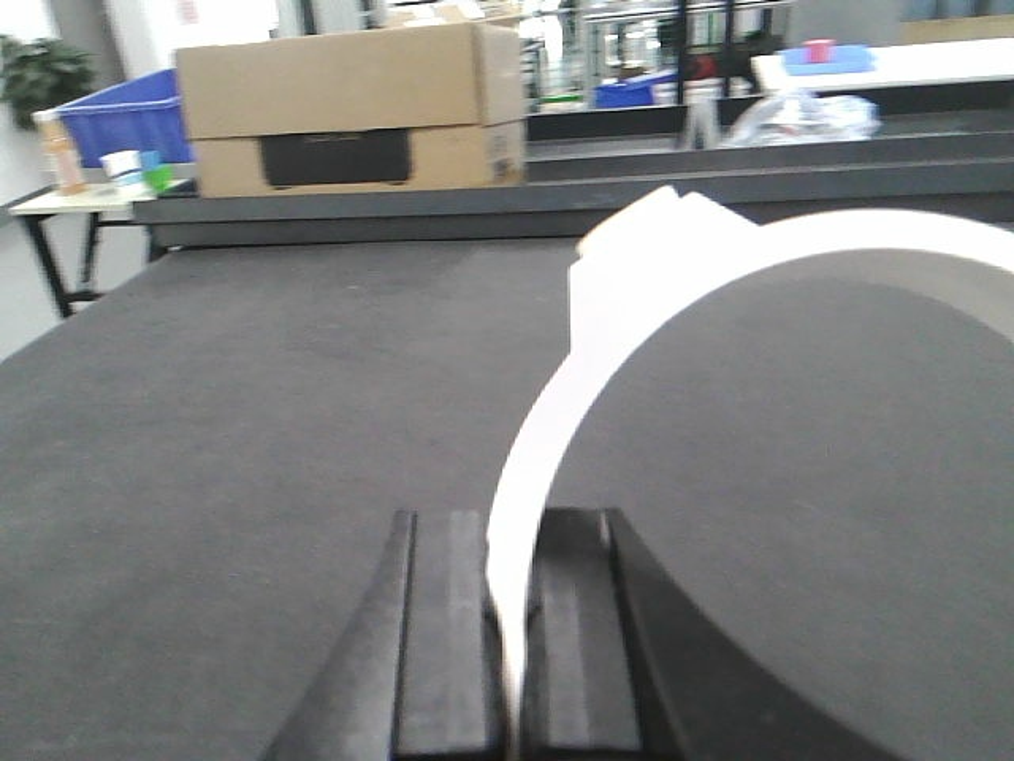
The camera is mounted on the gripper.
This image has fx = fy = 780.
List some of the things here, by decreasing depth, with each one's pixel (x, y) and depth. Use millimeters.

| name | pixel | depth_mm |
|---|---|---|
| orange bottle | [62, 152] | 1939 |
| blue plastic crate | [144, 113] | 1920 |
| white container | [124, 168] | 1901 |
| clear plastic bag | [785, 116] | 1761 |
| cardboard box | [441, 105] | 1111 |

